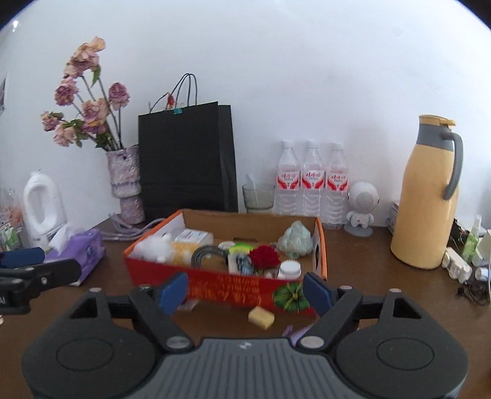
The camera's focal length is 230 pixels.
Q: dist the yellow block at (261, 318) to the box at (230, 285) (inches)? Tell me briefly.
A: 2.5 inches
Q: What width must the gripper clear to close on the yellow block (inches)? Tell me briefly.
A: Around 1.5 inches, I'd say.
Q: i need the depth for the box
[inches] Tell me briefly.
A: Somewhere near 12.2 inches.
